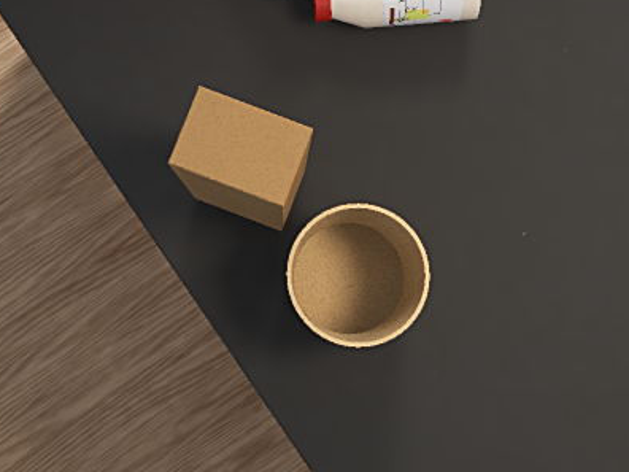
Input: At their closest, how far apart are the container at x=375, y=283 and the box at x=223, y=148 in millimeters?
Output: 16
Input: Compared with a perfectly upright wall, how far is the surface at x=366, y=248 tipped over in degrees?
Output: 90
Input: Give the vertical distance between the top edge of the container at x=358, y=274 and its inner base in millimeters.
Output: 90
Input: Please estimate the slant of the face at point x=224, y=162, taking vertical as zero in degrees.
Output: 90
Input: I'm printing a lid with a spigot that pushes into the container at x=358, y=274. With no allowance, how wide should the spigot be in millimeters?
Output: 100
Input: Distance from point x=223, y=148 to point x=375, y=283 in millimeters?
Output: 242
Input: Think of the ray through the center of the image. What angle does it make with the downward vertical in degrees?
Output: 5
